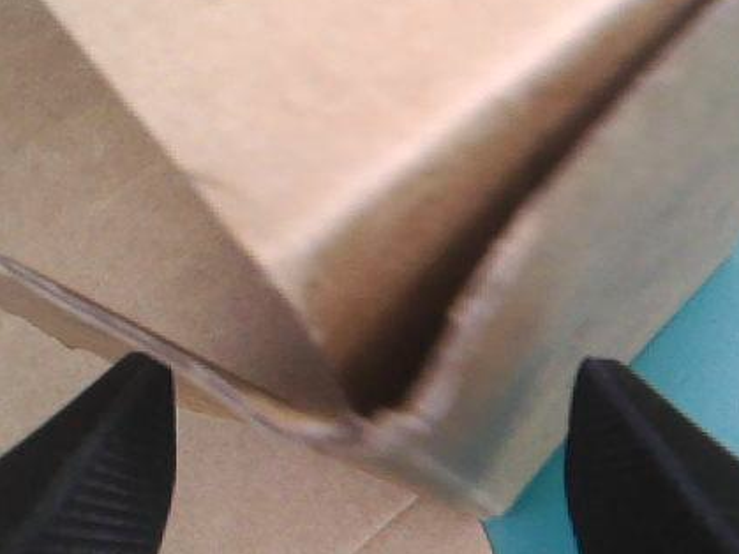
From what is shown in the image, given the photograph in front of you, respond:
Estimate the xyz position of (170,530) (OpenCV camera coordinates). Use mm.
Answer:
(-62, 78, 281)

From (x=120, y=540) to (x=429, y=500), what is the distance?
0.555 ft

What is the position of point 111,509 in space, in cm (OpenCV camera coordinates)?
(-2.8, 2.5, 9.9)

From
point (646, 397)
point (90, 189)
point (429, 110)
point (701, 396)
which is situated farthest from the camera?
point (90, 189)

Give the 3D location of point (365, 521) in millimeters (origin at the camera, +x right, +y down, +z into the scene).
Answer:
(-1, 71, 265)

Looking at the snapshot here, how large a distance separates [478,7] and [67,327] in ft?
0.81

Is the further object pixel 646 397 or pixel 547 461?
pixel 547 461

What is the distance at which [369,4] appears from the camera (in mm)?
85

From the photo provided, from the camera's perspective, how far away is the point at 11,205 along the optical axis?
1.060 feet

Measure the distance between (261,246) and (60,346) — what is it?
0.25 meters

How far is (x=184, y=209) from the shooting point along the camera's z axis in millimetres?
302

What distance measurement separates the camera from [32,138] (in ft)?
1.07

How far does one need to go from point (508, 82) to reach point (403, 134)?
11 mm

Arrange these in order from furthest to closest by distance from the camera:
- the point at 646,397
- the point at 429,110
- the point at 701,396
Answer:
the point at 701,396
the point at 646,397
the point at 429,110

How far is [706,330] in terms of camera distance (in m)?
0.25

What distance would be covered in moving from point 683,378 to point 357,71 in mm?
195

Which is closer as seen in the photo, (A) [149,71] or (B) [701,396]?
(A) [149,71]

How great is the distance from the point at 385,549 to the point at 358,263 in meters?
0.20

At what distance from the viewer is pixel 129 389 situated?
0.11 metres

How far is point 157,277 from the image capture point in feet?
0.98

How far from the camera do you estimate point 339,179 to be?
7.9cm

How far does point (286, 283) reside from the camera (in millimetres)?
78

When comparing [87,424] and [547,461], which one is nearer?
[87,424]
